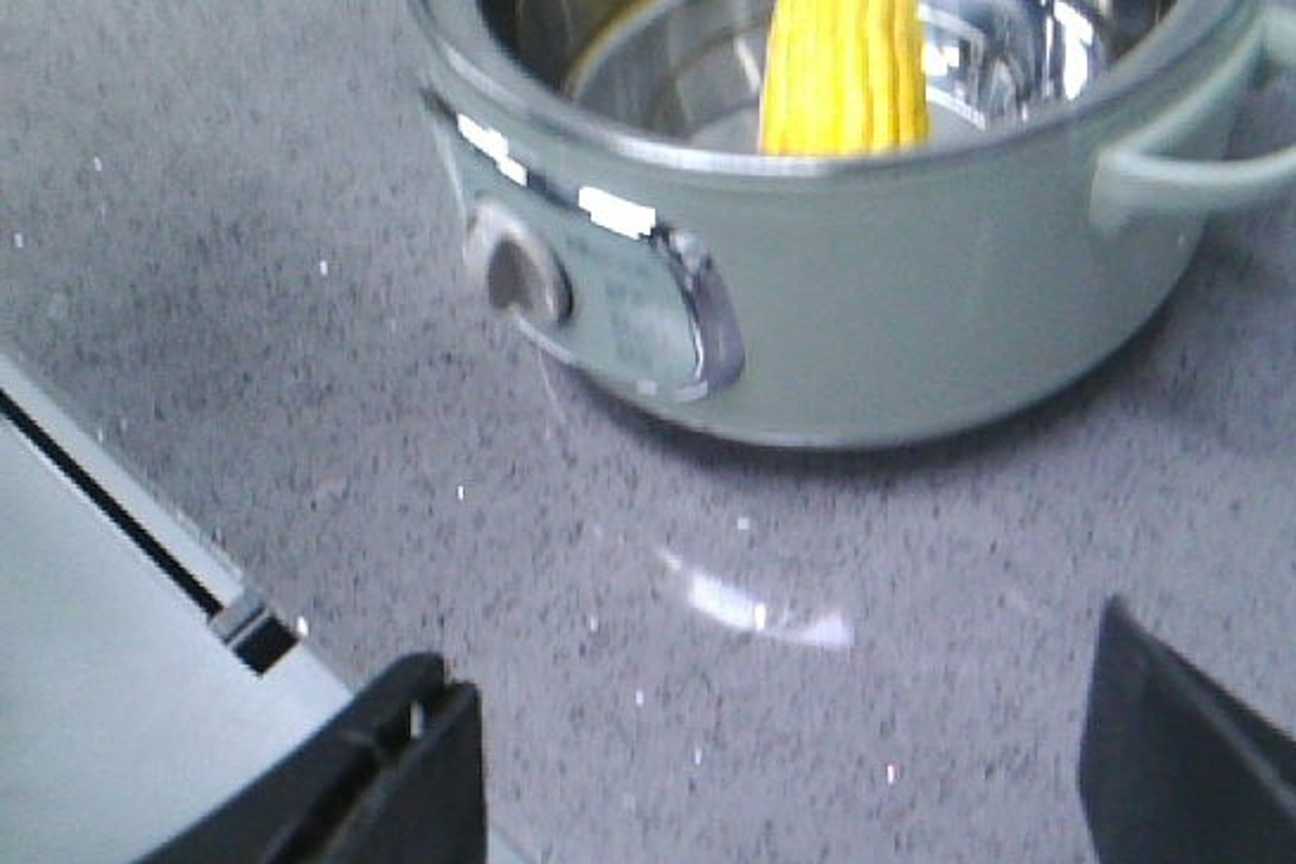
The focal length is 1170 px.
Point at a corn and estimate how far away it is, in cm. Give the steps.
Location: (846, 91)
Endpoints: (774, 15), (915, 15)
Apparent span = 915 - 774 = 141 px
Physical span: about 4.4 cm
Depth = focal length * physical span / apparent span = 1170 * 4.4 / 141 = 36.5 cm
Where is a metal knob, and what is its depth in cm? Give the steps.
Location: (509, 252)
Endpoints: (475, 205), (552, 325)
Apparent span = sqrt((552 - 475)^2 + (325 - 205)^2) = 143 px
Physical span: about 3.7 cm
Depth = focal length * physical span / apparent span = 1170 * 3.7 / 143 = 30.3 cm
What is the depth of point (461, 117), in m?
0.30
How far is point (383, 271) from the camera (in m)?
0.44
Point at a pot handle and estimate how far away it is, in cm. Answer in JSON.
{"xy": [1135, 181], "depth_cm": 27.3}
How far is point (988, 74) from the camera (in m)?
0.41
